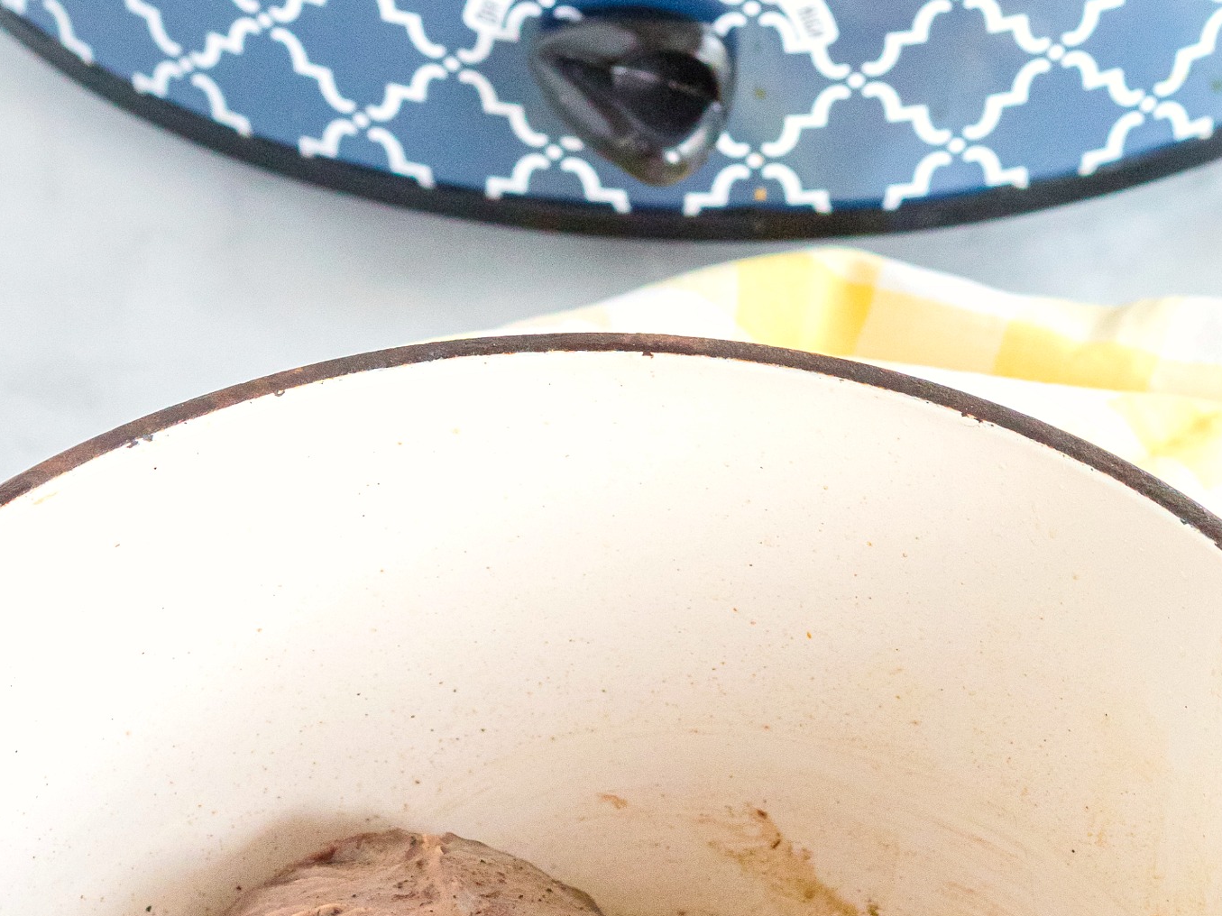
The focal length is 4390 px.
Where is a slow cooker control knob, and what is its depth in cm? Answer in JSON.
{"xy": [638, 88], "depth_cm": 87.5}
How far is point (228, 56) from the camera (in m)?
0.920
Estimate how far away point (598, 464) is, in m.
0.723
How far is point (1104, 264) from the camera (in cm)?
97.0
